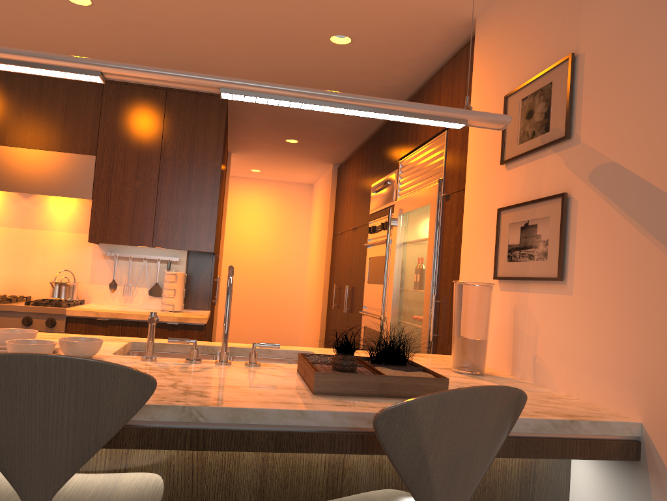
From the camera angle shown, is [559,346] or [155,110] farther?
[155,110]

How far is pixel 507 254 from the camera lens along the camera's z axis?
7.63ft

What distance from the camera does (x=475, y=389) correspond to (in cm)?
109

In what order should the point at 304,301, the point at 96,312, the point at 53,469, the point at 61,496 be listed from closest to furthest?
the point at 53,469, the point at 61,496, the point at 96,312, the point at 304,301

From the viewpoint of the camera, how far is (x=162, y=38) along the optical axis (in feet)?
11.3

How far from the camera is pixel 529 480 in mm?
1795

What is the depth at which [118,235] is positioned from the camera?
4162 millimetres

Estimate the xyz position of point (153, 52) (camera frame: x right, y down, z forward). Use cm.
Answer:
(-115, -126, 369)

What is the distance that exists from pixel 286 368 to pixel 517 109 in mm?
1382

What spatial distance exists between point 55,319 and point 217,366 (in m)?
2.30

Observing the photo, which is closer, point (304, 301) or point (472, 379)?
point (472, 379)

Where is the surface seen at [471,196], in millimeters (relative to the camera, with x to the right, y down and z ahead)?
(662, -257, 2764)

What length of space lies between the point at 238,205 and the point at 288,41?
4.93m

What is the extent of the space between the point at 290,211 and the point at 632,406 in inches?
272

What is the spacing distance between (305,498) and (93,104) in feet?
11.4

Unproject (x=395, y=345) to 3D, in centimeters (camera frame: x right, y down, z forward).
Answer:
(20, 31, 187)

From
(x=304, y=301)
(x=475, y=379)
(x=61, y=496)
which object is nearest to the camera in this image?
(x=61, y=496)

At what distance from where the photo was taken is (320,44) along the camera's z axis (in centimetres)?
335

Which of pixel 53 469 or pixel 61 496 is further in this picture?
pixel 61 496

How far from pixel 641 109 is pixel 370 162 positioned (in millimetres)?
3532

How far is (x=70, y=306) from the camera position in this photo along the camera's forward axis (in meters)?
3.98

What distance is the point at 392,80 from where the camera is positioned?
386 cm

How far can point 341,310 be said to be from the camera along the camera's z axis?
19.1 ft
